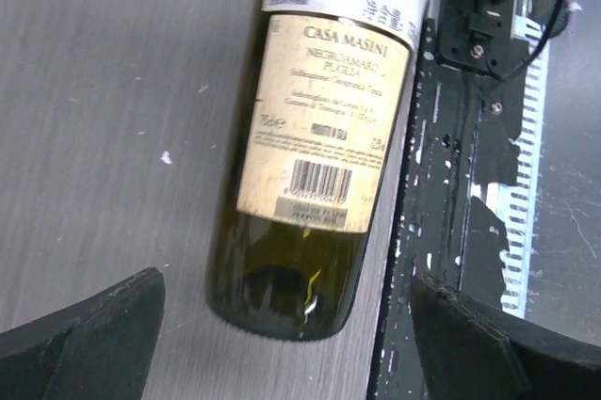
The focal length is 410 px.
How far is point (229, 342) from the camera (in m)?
0.31
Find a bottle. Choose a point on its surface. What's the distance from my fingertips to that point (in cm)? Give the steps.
Where the fingertips would meet: pixel (284, 277), depth ~ 14.9 cm
Bottle: pixel (332, 47), depth ~ 15.0 cm
Ahead = object depth - fingertip depth = 15.0 - 14.9 = 0.1 cm
Right of the fingertips ~ 1.7 cm
Down from the fingertips ~ -8.5 cm
Straight-line distance = sqrt(ahead**2 + right**2 + down**2) = sqrt(0.1**2 + 1.7**2 + (-8.5)**2) = 8.7 cm
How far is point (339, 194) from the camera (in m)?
0.16
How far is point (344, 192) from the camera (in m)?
0.16
